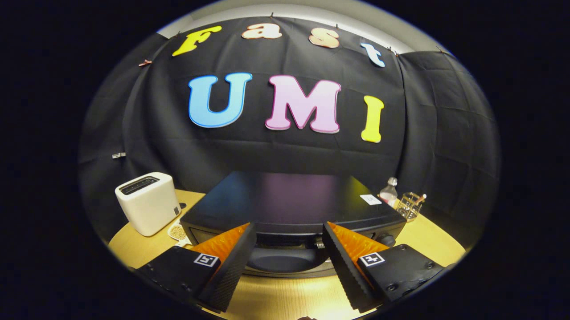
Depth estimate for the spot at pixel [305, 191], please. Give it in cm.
~25.7 cm.
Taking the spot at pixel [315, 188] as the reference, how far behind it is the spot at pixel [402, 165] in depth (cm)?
~52.7 cm.
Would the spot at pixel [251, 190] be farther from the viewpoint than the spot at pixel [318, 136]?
Nope.
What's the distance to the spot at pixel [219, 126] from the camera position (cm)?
~59.4 cm.
